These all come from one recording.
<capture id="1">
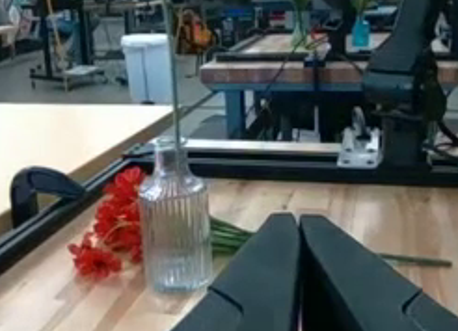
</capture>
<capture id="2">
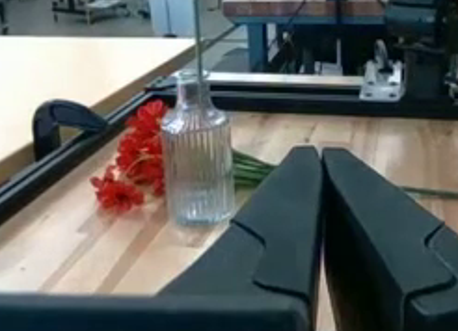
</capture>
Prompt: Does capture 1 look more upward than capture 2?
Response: yes

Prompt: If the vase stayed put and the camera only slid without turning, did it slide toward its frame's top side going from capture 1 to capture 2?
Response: no

